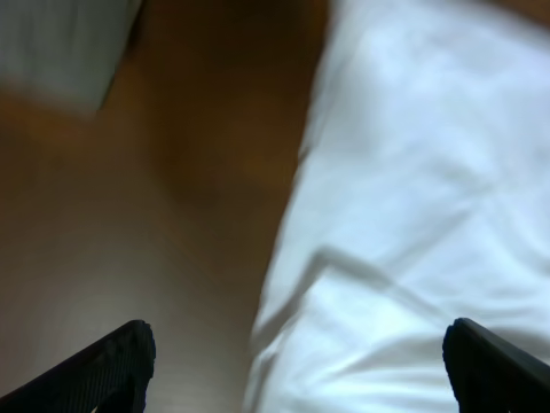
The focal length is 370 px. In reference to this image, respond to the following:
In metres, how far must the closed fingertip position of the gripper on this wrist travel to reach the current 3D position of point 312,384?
0.187

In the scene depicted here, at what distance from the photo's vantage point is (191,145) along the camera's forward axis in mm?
227

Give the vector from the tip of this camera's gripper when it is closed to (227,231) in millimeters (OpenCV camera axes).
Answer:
(-35, -18, 141)

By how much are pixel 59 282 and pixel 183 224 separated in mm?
74

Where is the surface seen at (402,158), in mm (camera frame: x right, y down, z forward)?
(92, -34, 262)

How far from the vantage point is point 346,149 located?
252 millimetres

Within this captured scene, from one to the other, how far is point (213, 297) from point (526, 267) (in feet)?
0.852

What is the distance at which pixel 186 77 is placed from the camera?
22.4cm

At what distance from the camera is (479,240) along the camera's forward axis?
0.934 feet

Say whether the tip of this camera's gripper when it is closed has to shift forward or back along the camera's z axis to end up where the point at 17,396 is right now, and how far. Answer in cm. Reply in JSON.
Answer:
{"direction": "back", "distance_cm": 3.5}

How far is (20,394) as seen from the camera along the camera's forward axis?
0.199ft

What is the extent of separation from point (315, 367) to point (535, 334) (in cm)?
20.6

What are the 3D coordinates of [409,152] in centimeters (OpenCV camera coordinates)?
(9.7, -3.9, 26.2)

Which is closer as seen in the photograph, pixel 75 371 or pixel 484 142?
pixel 75 371

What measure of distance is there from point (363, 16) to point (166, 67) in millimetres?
134

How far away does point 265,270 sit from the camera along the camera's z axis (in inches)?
9.59

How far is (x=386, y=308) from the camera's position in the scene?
0.267 m

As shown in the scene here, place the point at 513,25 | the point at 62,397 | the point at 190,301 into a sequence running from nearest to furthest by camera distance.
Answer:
the point at 62,397 → the point at 190,301 → the point at 513,25

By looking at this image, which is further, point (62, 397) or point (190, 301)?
point (190, 301)

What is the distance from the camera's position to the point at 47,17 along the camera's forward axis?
0.196 m

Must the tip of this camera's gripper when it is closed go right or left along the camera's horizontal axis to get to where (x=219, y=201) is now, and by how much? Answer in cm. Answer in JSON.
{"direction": "left", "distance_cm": 4.0}

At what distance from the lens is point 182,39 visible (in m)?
0.222

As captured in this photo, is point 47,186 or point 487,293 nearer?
point 47,186

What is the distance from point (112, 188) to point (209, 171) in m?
0.055

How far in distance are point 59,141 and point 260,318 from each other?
157 millimetres

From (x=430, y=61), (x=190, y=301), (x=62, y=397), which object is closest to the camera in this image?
(x=62, y=397)

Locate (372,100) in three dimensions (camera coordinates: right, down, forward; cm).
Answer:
(6.8, -7.3, 25.4)
